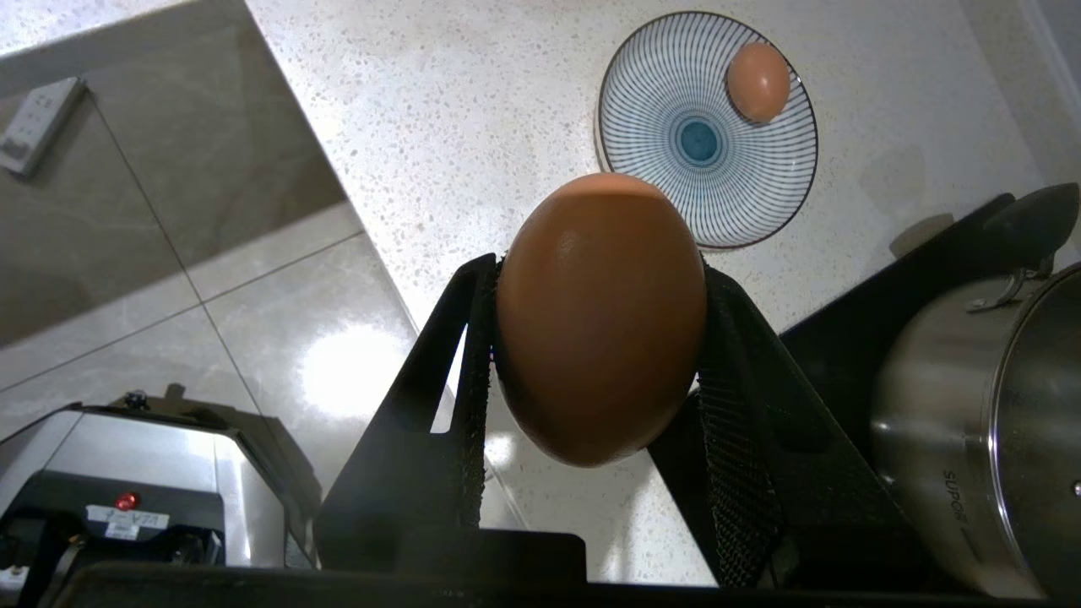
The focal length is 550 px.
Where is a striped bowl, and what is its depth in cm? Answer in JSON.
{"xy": [730, 165], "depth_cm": 41.3}
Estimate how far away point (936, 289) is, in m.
0.460
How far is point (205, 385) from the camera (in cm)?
108.7
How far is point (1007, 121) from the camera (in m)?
0.507
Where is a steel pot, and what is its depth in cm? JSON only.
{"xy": [977, 398], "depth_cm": 33.4}
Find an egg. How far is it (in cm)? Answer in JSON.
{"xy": [760, 87], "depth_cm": 40.0}
